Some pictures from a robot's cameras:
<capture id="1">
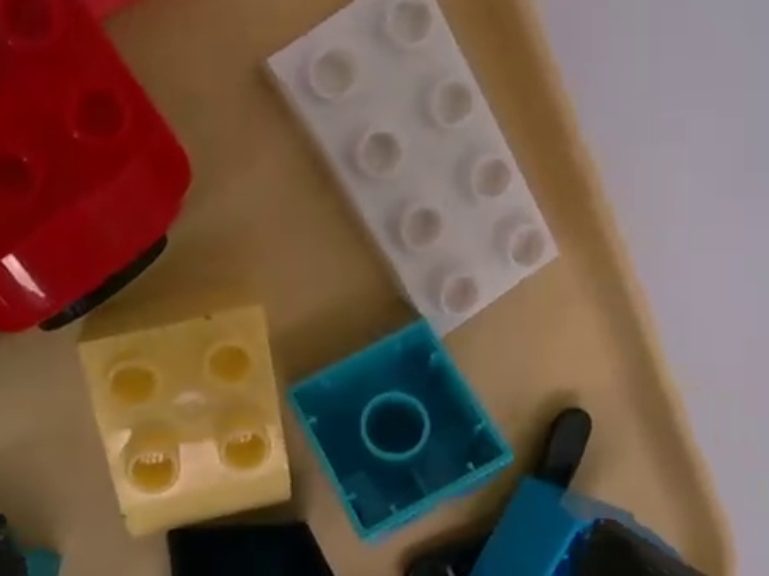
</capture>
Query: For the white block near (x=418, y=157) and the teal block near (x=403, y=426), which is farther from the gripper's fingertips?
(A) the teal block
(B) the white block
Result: (B)
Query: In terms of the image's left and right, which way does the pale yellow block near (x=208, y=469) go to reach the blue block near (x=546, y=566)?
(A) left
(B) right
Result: (B)
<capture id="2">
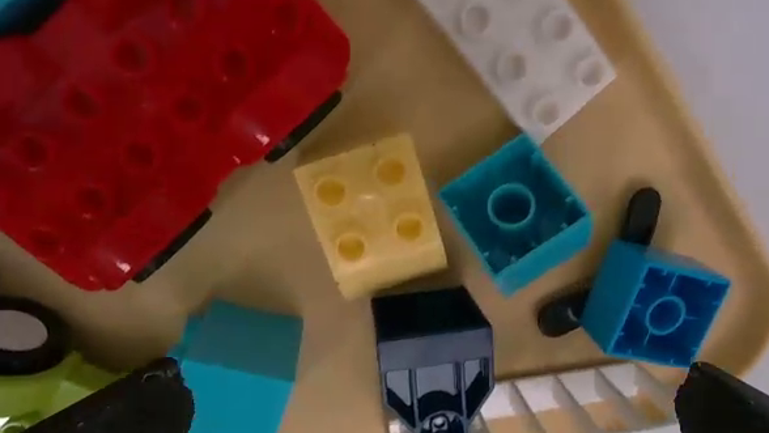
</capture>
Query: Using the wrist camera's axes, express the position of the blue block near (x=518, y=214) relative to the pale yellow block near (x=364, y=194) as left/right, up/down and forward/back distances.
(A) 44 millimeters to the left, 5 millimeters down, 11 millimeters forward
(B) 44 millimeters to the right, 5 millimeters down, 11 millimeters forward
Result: (B)
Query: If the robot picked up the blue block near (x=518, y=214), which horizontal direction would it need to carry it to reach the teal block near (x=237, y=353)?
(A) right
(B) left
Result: (B)
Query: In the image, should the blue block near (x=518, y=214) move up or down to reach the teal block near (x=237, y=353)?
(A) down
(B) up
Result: (A)
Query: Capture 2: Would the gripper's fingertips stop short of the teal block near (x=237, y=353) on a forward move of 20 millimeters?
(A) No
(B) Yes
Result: (B)
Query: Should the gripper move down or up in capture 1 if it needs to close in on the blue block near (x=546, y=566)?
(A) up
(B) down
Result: (B)
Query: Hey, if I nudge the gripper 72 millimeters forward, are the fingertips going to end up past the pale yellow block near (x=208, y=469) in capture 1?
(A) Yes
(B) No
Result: (A)
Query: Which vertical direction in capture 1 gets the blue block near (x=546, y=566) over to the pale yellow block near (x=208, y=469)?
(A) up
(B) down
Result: (A)
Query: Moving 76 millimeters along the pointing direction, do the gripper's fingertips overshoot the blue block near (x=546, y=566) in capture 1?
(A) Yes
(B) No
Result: (A)
